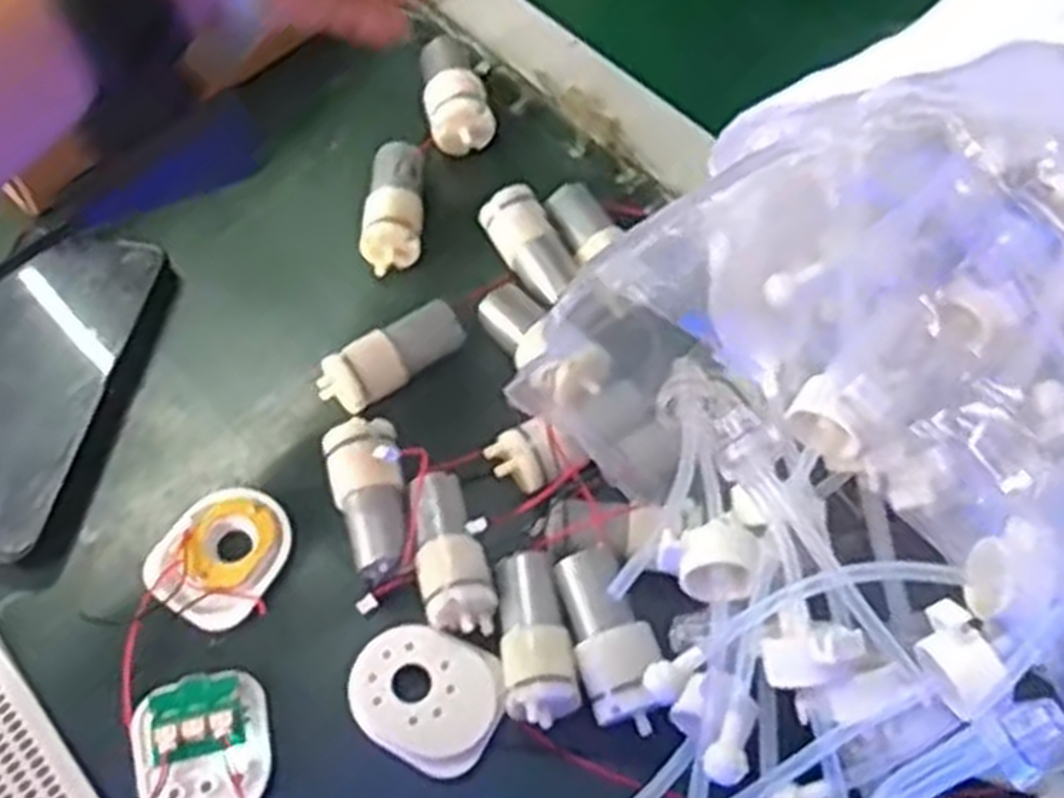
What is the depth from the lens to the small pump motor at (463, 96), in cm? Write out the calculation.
Edges: (433, 39), (471, 153)
Real size across the view ≈ 6.1 cm
Apparent size = √((471 − 433)² + (153 − 39)²) = 120 px
Focal length ≈ 1100 px
Distance from the camera = focal length × real size ÷ apparent size = 1100 × 6.1 ÷ 120 = 55.9 cm
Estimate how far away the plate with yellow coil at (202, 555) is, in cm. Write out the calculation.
Edges: (269, 495), (178, 615)
Real size across the view ≈ 6.1 cm
Apparent size = √((269 − 178)² + (615 − 495)²) = 151 px
Distance from the camera = focal length × real size ÷ apparent size = 1100 × 6.1 ÷ 151 = 44.4 cm
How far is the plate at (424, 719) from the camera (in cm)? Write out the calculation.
Edges: (354, 661), (494, 732)
Real size across the view ≈ 5.9 cm
Apparent size = √((494 − 354)² + (732 − 661)²) = 157 px
Distance from the camera = focal length × real size ÷ apparent size = 1100 × 5.9 ÷ 157 = 41.3 cm
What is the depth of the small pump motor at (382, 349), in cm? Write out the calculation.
Edges: (320, 398), (458, 317)
Real size across the view ≈ 6.9 cm
Apparent size = √((458 − 320)² + (398 − 317)²) = 160 px
Distance from the camera = focal length × real size ÷ apparent size = 1100 × 6.9 ÷ 160 = 47.4 cm
